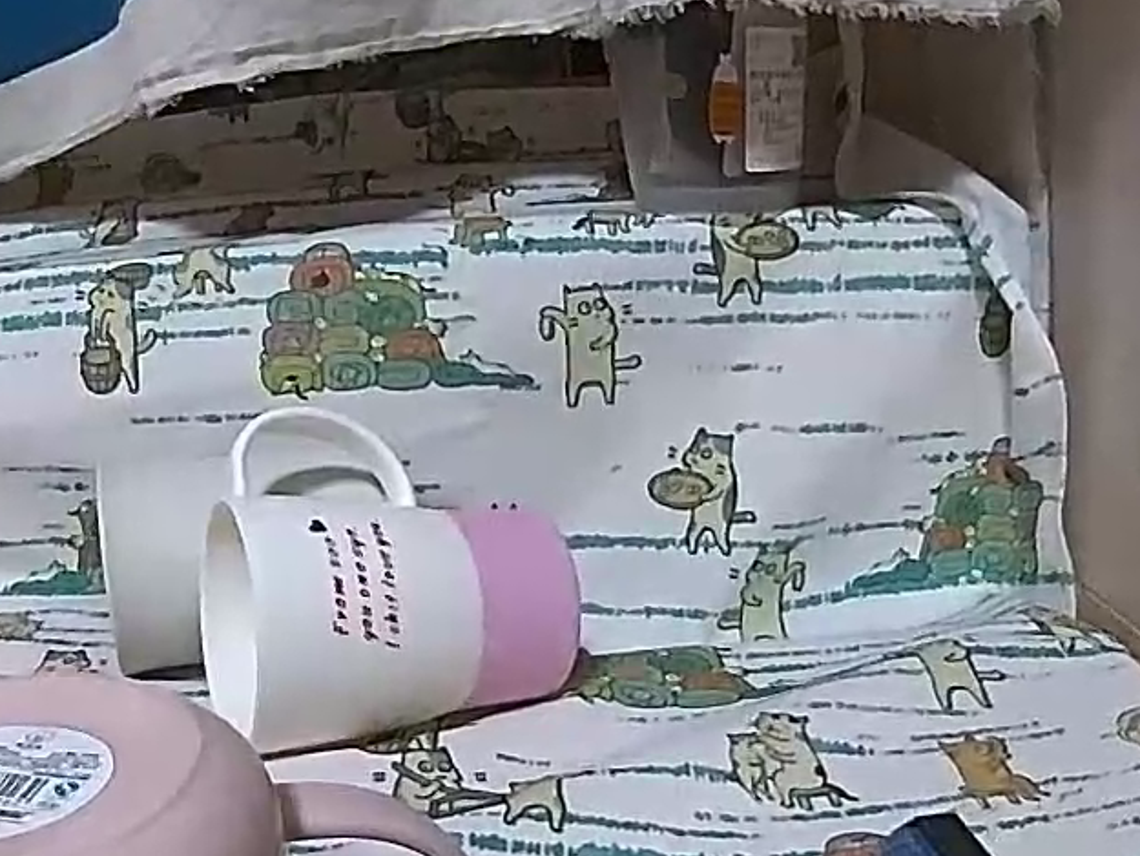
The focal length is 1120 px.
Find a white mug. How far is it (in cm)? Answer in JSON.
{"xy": [343, 619], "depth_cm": 31.1}
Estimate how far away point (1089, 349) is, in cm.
39.0
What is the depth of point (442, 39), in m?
0.447
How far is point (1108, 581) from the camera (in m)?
0.386
